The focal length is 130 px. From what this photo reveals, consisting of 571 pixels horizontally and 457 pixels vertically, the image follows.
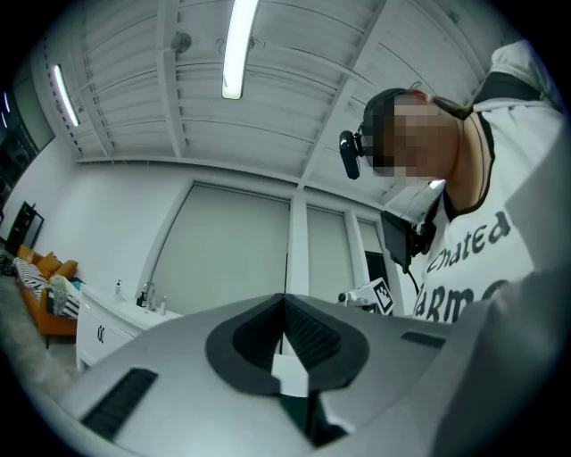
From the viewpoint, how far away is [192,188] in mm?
1755

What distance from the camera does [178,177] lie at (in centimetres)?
160.3

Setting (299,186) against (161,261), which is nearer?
(161,261)

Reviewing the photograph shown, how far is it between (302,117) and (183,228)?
1971 millimetres

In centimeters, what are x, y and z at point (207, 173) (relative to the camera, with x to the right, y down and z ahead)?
(-113.5, -80.7, 175.1)

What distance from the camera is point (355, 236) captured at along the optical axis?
189.8 centimetres

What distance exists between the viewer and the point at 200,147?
5.304 ft

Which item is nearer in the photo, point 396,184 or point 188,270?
point 188,270

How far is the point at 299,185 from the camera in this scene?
196.7 cm

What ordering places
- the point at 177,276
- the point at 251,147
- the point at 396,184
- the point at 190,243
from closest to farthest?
the point at 177,276 < the point at 190,243 < the point at 251,147 < the point at 396,184

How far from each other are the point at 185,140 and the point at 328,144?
202.7 centimetres

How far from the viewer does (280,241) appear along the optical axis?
68.54 inches

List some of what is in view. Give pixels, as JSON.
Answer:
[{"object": "cabinet", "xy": [107, 328]}]

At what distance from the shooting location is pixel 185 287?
116.7 cm

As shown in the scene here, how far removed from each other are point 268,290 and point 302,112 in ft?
6.76

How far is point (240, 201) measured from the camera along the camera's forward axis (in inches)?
73.65

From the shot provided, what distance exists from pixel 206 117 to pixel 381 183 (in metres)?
2.81

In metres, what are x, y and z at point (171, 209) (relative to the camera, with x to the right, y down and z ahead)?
(-1.402, -0.235, 1.382)
